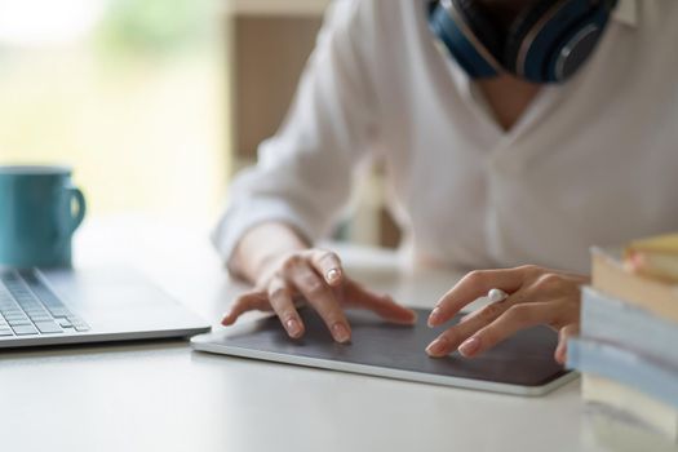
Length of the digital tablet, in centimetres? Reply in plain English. I'd guess 27.0cm.
